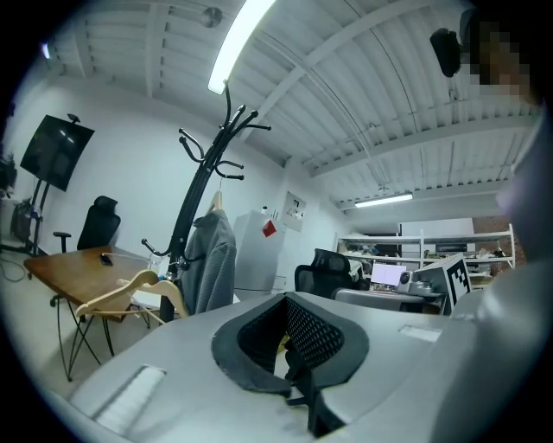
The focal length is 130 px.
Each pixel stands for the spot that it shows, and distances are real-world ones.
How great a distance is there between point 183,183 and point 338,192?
3120 mm

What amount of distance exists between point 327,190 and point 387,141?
5.738ft

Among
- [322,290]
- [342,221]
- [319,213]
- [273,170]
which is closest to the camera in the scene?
[322,290]

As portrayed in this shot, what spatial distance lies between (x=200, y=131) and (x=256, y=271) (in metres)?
2.040

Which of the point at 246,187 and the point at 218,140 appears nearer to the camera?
the point at 218,140

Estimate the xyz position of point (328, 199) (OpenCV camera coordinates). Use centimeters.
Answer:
(120.8, -59.5, 303.6)

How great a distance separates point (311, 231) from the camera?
7.856ft

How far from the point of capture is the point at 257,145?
2027 mm

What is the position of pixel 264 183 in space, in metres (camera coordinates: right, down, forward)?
(-0.233, -0.654, 2.072)

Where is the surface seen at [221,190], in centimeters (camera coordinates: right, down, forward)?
(-78.1, -45.0, 166.2)

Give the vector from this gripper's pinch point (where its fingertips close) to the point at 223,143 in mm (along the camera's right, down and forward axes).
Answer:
(-210, -347, 299)

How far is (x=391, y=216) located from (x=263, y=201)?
309.4 centimetres

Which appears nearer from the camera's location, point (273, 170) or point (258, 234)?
point (258, 234)

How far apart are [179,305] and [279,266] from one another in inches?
67.63

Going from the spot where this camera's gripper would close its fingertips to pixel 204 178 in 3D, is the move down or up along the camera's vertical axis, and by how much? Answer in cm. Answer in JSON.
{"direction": "up", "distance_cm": 20.4}

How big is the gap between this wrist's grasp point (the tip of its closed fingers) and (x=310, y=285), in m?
0.830

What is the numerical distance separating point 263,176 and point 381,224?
3.158 meters

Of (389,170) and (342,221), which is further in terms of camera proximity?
(342,221)

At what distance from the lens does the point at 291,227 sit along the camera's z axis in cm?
209.3

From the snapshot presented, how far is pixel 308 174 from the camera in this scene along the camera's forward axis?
2450 millimetres

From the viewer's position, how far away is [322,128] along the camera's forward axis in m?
1.548

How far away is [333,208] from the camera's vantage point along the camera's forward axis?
320.3 centimetres

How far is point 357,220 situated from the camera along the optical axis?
335.3 cm

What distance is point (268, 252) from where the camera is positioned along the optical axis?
4.666ft

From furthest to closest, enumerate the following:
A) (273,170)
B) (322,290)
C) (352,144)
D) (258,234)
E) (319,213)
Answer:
(319,213) > (273,170) > (352,144) > (258,234) > (322,290)

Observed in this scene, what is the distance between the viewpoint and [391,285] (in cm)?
161.5

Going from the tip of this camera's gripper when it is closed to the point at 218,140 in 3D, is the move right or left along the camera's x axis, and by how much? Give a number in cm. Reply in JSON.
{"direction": "left", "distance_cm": 22.9}
